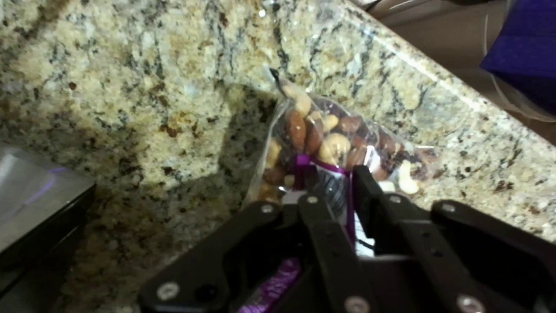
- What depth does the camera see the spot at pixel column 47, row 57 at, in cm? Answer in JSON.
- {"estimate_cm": 19.9}
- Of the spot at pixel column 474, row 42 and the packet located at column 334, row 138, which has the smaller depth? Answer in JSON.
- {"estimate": "packet located at column 334, row 138"}
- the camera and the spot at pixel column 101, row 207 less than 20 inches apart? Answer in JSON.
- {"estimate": true}
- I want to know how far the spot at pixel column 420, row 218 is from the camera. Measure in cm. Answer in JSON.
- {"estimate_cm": 11.5}
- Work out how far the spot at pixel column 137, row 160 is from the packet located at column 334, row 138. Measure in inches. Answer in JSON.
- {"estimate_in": 5.4}
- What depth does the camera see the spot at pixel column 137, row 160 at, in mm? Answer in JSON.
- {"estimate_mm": 222}
